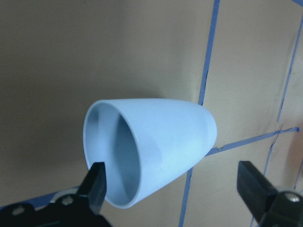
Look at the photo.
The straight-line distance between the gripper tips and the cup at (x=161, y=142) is 2.3 cm.
